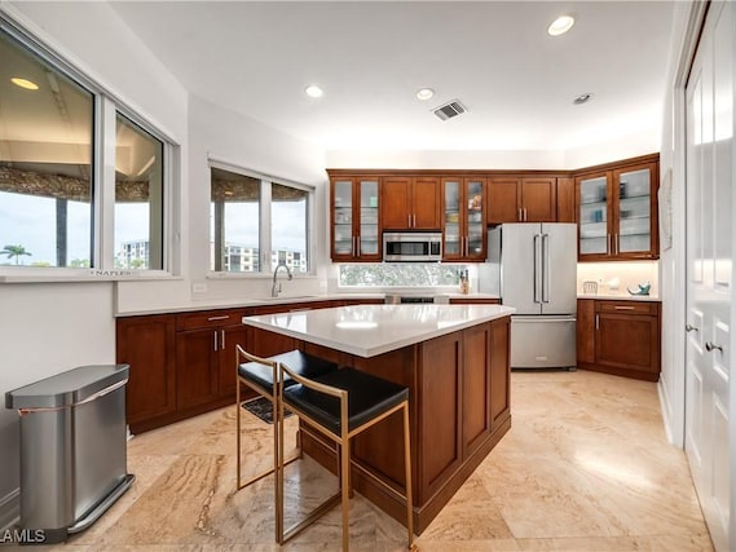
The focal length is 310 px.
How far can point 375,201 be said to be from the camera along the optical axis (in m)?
4.12

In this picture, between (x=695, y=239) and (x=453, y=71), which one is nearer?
(x=695, y=239)

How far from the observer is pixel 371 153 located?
14.3 feet

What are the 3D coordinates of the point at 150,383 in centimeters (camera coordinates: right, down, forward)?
(-156, 77, 222)

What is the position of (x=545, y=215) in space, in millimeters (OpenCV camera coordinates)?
(2302, -792, 3976)

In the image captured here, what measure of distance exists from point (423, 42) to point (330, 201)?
2175 mm

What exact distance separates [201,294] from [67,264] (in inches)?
45.6

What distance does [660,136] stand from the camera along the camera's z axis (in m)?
3.27

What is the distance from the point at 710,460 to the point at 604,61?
2840 mm

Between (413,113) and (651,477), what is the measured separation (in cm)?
351

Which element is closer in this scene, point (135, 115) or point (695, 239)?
point (695, 239)

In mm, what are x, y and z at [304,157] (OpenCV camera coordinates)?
(-828, -1560, 4028)

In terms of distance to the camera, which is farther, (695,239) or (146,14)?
(146,14)

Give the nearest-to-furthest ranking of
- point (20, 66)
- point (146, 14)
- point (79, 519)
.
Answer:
point (79, 519) < point (20, 66) < point (146, 14)

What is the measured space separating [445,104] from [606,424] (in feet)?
10.4

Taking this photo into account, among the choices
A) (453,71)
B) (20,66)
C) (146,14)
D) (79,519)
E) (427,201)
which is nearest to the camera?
(79,519)

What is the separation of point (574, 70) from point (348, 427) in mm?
3299

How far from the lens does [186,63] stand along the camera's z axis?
2550 millimetres

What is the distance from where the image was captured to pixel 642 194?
3438 mm

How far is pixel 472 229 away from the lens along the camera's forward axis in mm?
4115

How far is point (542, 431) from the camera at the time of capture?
86.4 inches

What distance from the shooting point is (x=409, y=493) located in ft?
4.07

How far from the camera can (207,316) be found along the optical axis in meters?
2.51
